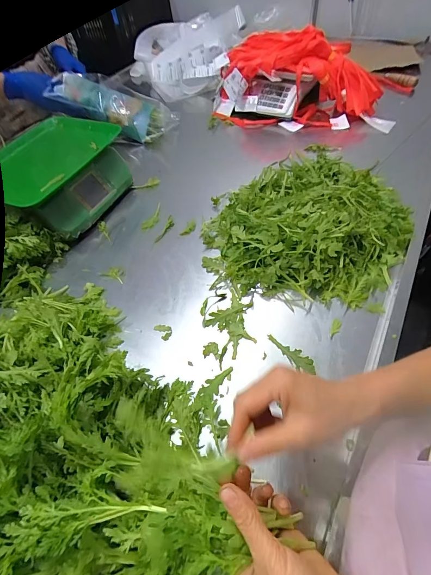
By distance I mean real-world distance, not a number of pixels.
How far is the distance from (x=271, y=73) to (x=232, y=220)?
437 millimetres

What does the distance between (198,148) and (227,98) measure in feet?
0.489

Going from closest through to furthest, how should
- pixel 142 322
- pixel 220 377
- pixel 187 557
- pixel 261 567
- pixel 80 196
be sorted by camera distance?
pixel 261 567 → pixel 187 557 → pixel 220 377 → pixel 142 322 → pixel 80 196

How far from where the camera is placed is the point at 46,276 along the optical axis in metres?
0.573

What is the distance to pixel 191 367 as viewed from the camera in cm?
45.9

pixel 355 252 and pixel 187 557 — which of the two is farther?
pixel 355 252

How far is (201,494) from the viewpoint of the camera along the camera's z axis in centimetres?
26.7

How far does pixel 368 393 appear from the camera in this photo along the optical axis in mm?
272

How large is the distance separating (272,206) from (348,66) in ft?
1.536

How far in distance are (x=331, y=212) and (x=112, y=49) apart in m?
1.141

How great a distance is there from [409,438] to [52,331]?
0.453m

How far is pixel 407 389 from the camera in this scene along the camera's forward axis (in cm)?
27.6

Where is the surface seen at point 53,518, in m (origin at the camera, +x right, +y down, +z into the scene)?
(-0.137, 0.195, 0.265)

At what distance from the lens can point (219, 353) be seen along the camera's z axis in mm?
466

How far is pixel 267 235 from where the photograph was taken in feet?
1.741

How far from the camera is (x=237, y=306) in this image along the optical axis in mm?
502

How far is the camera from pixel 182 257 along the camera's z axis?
59.3 cm

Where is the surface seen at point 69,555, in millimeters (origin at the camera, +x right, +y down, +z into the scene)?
(-126, 231, 270)

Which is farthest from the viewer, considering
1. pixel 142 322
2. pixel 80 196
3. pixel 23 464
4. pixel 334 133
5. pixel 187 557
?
pixel 334 133

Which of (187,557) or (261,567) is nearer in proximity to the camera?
(261,567)

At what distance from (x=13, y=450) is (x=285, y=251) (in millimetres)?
428

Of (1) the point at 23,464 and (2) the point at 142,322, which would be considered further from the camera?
(2) the point at 142,322

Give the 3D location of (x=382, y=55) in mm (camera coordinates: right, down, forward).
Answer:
(482, -668, 901)
